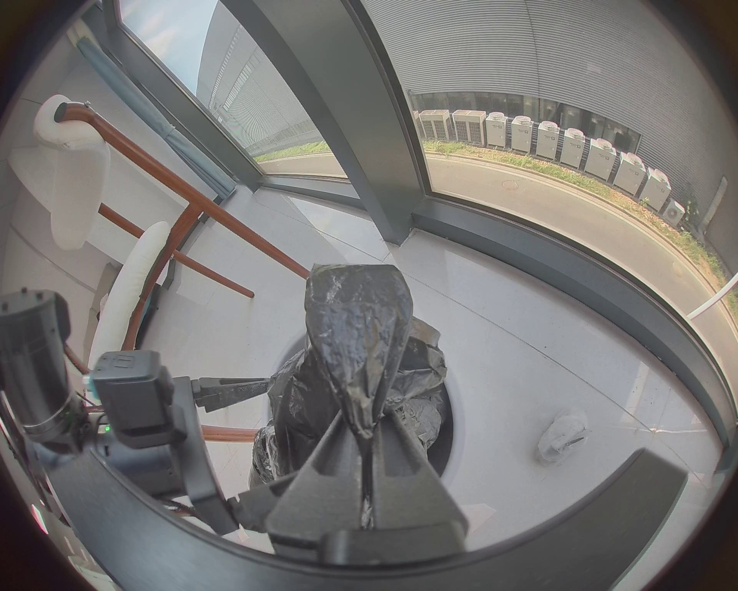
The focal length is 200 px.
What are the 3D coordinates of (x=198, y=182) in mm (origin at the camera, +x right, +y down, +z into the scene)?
(-1830, -1226, 1565)

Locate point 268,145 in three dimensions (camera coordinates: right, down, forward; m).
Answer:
(-0.539, -0.810, 0.852)

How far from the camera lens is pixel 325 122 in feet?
0.861

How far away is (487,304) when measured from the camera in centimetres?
37.4

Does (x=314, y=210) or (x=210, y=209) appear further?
(x=314, y=210)

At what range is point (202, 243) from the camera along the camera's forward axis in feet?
4.978

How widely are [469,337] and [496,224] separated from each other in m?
0.251

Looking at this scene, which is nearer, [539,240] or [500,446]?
[500,446]

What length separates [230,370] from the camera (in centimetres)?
61.4

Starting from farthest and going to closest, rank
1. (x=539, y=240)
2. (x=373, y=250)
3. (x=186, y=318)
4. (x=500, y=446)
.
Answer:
(x=186, y=318)
(x=373, y=250)
(x=539, y=240)
(x=500, y=446)

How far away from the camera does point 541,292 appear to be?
1.081ft

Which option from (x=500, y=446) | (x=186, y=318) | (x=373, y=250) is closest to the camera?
(x=500, y=446)

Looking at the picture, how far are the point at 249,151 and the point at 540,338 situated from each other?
176.4 cm

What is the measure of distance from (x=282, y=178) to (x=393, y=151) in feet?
3.250

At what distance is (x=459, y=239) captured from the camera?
442 millimetres

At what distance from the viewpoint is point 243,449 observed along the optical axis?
17.97 inches

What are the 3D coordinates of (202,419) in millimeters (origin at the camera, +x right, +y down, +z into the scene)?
(-676, 504, 585)

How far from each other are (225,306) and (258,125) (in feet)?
2.965

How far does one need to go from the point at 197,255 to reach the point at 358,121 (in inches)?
76.29

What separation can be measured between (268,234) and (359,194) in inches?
26.80

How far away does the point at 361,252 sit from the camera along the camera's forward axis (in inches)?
22.73

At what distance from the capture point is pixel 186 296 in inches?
45.74

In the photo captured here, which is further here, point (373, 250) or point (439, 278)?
point (373, 250)
